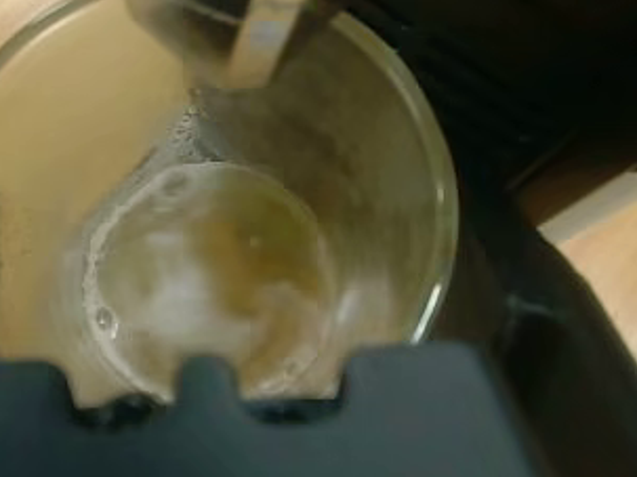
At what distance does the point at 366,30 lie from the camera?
3.53 inches

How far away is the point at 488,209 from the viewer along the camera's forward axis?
9.5 cm

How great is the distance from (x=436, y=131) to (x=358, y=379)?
48 millimetres

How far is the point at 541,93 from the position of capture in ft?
0.271

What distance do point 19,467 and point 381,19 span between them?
7.1cm

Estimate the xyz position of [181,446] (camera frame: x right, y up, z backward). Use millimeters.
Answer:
(-11, -17, -49)

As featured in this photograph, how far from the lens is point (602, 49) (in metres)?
0.071

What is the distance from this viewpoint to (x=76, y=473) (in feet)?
0.151

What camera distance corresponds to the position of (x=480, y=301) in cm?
8.7

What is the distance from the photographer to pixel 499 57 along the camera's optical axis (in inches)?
3.18

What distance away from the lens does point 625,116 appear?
0.259 ft

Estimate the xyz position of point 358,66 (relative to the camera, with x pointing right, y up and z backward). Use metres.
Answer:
(0.006, 0.025, -0.092)

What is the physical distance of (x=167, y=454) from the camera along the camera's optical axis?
0.048 meters

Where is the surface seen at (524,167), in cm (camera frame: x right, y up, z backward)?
(3.0, 1.1, -9.9)
